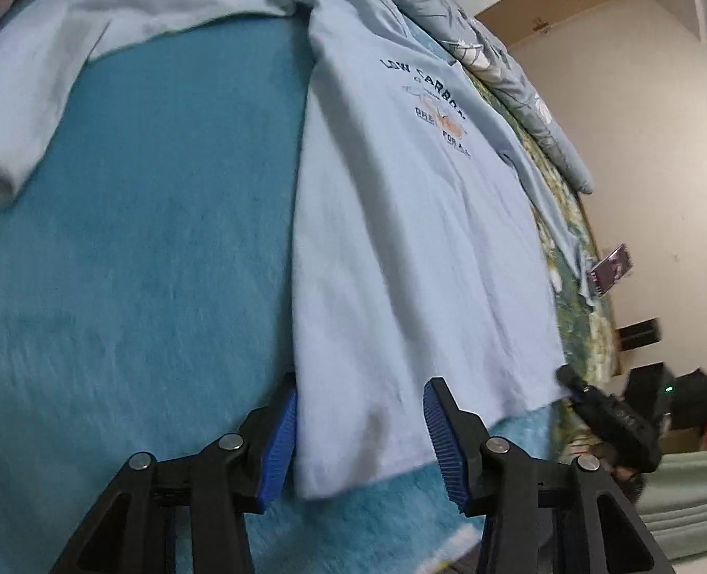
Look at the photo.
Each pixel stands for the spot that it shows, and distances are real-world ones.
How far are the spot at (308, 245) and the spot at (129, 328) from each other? Roughly 8.2 centimeters
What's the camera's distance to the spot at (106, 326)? Roughly 8.2 centimeters
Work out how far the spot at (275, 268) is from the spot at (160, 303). Roughly 5.0 centimeters
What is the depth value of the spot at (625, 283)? Roughly 150.7 centimeters
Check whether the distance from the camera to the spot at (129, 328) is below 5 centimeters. No
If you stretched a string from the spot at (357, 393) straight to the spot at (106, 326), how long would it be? Roughly 10.1 centimeters
